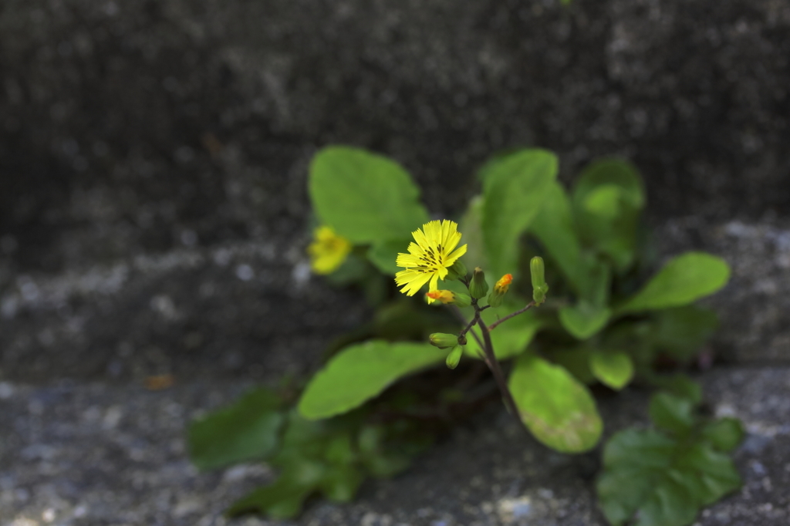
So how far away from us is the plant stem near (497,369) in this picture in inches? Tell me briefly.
Around 9.2 in.
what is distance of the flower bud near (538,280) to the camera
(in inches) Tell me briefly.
It's about 8.4 in away.
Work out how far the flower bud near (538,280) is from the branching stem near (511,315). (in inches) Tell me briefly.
0.4 in
